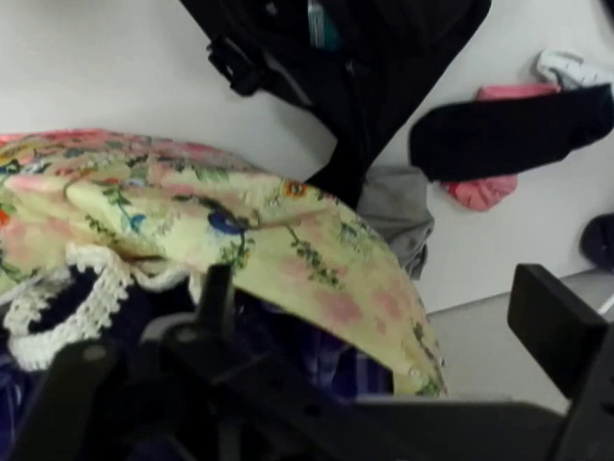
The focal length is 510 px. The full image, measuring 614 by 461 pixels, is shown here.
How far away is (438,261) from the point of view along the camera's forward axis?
1.969 feet

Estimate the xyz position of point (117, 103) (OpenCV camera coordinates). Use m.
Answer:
(-0.169, -0.113, 0.446)

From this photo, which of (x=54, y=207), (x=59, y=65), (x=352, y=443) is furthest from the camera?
(x=59, y=65)

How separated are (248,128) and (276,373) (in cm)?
39.9

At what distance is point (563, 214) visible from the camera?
0.569m

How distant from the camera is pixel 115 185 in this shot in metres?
0.247

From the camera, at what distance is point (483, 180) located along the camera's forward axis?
515 millimetres

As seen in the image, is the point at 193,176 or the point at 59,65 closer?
the point at 193,176

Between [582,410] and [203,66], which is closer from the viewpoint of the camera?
[582,410]

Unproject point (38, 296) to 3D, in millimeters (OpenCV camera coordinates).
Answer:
(-149, 37, 276)

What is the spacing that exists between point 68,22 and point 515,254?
0.509m

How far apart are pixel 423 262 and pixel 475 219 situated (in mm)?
71

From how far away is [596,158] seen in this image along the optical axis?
1.724ft

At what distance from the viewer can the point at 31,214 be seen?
0.877 feet

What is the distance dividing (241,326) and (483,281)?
44.0cm

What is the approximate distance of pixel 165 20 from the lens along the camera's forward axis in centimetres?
40.4

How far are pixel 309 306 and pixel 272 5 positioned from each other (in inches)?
9.74

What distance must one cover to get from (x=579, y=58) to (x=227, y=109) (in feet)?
0.999

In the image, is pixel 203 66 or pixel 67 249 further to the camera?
pixel 203 66

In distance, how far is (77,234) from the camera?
274mm

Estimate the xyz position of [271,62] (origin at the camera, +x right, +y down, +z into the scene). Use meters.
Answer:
(-0.029, -0.135, 0.413)

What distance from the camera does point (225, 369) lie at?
0.316 feet

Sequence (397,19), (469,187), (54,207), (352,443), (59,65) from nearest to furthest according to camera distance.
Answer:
(352,443) < (54,207) < (397,19) < (59,65) < (469,187)
